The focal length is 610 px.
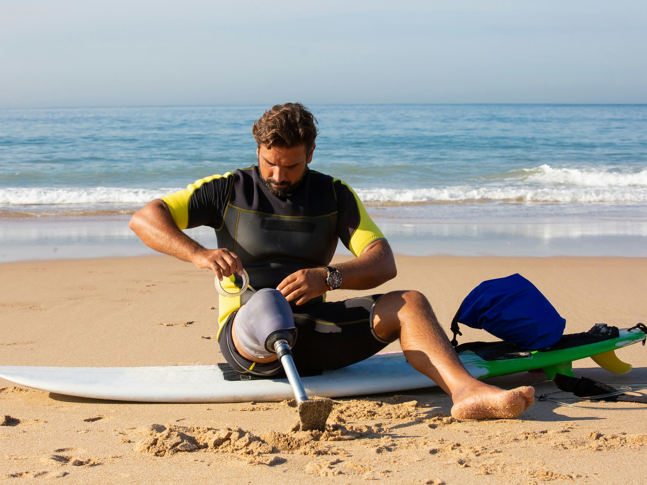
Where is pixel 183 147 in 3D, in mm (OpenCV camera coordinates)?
(-4725, -3200, 20628)

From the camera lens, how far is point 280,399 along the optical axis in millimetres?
2883

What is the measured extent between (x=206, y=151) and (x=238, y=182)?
17.6 meters

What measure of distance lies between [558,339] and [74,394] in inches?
95.0

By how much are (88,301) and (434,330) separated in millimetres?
3130

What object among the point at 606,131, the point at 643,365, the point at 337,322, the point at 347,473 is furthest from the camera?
the point at 606,131

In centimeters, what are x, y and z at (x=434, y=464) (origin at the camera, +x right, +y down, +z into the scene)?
(38, 77, 209)

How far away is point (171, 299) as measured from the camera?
4841 mm

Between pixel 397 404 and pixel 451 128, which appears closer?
pixel 397 404

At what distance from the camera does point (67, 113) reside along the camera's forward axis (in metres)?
42.0

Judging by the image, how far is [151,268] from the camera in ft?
19.3

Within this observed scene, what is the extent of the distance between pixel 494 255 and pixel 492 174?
964 centimetres

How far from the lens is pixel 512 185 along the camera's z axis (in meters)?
13.5

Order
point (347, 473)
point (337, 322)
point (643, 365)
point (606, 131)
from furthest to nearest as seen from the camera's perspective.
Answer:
point (606, 131)
point (643, 365)
point (337, 322)
point (347, 473)

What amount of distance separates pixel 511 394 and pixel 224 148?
63.7 feet

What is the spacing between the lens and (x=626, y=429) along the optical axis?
2.46 m

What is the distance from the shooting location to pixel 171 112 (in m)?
45.6

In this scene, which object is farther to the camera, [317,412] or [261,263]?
[261,263]

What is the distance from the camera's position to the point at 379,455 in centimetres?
216

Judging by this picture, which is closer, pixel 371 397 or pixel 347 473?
pixel 347 473

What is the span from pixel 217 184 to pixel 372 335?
3.40 ft

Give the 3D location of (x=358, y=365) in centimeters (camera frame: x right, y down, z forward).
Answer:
(18, 64, 318)

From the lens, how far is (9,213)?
9788mm
